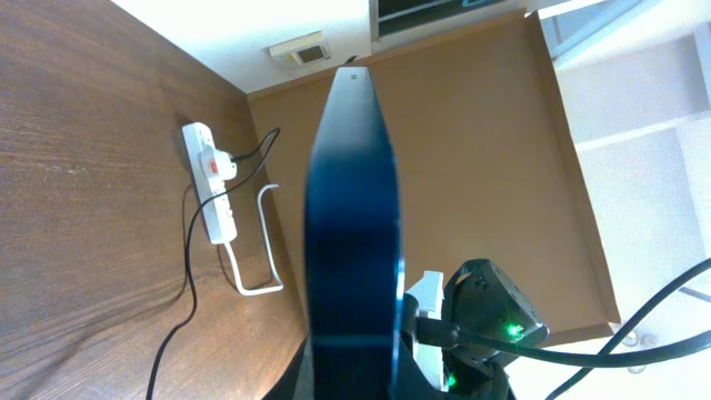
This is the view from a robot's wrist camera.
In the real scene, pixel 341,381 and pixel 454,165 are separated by 931mm, point to point.
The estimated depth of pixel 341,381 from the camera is 65mm.
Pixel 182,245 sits 515mm from the camera.
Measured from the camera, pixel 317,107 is 997mm away.
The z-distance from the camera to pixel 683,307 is 2253mm.
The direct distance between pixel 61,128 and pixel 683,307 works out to 3120mm.
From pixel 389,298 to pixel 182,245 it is 524mm.
